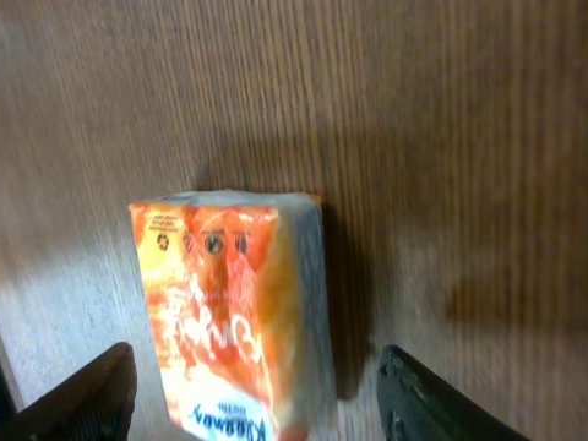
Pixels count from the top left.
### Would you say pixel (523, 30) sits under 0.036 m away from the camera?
no

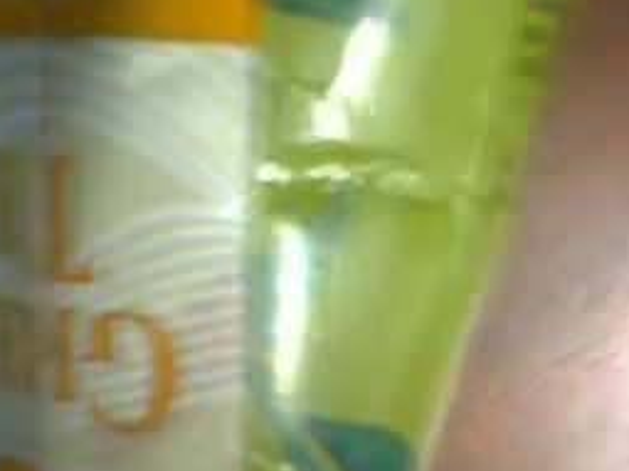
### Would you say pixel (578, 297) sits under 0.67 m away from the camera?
yes

